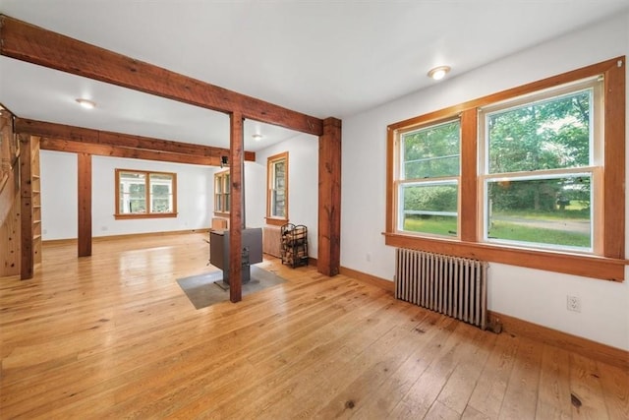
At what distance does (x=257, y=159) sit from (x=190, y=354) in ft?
15.7

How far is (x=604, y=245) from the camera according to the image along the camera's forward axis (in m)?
1.75

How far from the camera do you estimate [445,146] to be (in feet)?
8.79

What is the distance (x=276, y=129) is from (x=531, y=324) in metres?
4.19

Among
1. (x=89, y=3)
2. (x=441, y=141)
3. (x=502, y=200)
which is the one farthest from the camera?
(x=441, y=141)

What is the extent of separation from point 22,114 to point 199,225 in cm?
541

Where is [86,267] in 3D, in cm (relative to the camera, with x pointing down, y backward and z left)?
(101, -411, 402)

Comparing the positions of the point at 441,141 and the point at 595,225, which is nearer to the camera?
the point at 595,225

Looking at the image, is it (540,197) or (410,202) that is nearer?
(540,197)

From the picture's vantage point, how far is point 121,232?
6.91 m

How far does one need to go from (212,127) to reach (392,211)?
11.1ft

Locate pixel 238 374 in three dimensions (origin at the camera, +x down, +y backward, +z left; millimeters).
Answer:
(1152, -1631, 535)

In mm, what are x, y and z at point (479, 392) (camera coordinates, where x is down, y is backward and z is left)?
(1162, -1477, -1046)

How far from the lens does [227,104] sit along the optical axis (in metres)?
2.69

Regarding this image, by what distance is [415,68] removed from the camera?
229cm

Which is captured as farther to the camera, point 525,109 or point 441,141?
point 441,141

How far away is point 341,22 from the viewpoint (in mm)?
1712

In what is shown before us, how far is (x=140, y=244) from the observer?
6.25 meters

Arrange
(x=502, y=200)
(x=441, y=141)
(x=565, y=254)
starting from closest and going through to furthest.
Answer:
(x=565, y=254)
(x=502, y=200)
(x=441, y=141)

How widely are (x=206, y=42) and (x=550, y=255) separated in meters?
3.38

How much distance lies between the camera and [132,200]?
23.5 ft

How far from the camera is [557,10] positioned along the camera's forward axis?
1.62m

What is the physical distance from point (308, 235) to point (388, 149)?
7.15 feet
